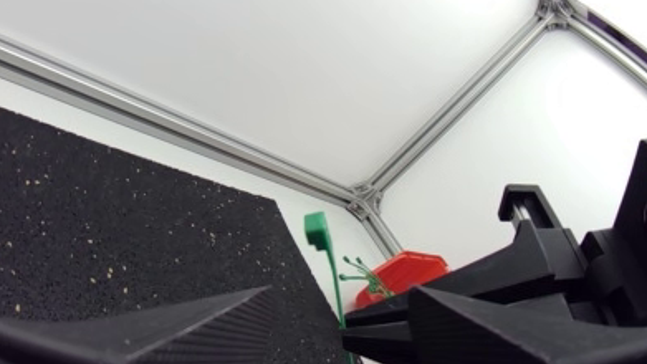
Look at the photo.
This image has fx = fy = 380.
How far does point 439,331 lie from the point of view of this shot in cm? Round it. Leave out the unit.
8
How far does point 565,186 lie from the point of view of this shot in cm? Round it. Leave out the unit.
70
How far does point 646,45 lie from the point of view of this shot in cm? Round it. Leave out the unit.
55
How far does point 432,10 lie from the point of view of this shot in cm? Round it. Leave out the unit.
66
